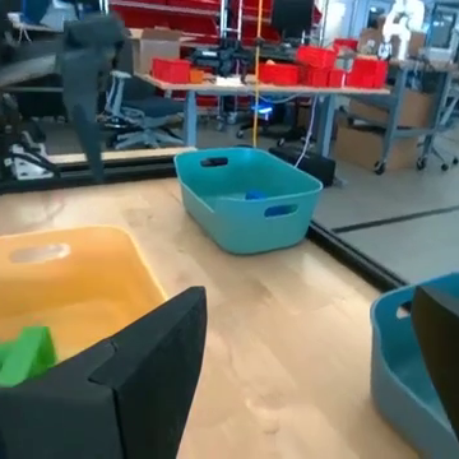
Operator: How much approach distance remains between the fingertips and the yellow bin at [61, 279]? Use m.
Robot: 0.22 metres.
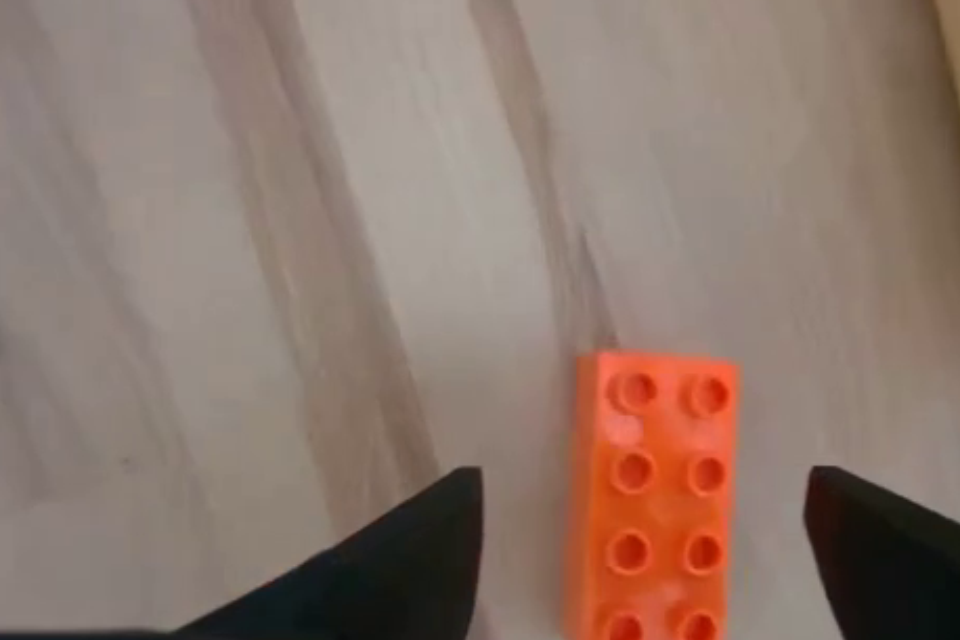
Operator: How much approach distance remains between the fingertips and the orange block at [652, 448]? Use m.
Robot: 0.03 metres.
